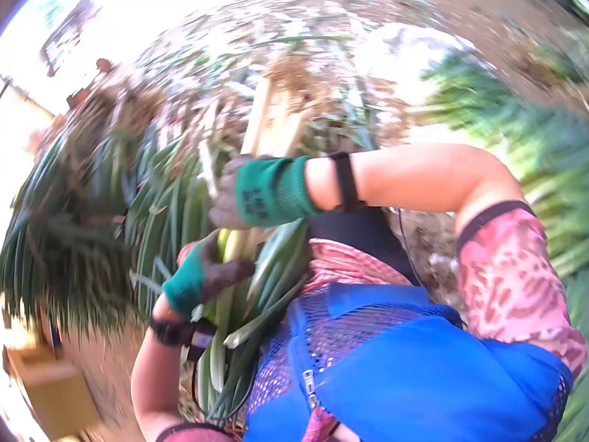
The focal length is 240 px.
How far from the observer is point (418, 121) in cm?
86.0

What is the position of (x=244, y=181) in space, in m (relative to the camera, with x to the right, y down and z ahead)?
(-0.059, -0.046, 0.280)

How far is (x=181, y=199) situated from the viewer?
0.66 m

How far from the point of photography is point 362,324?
230 mm

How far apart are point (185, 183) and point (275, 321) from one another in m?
0.51

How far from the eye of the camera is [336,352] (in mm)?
214

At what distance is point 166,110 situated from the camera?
84.7 cm

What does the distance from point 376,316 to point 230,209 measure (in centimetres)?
21.1

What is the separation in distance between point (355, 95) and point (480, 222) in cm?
98.3

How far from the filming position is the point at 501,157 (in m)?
0.57

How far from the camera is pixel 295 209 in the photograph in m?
0.28

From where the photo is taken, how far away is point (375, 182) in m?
0.24

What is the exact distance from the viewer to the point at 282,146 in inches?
11.88

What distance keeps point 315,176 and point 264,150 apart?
3.79 inches

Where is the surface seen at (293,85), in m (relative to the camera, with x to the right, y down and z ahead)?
(-0.006, -0.185, 0.294)

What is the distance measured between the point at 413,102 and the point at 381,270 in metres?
0.82

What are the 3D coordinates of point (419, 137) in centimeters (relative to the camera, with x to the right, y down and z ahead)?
(50.3, -34.8, 84.9)

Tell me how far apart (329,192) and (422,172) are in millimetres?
102
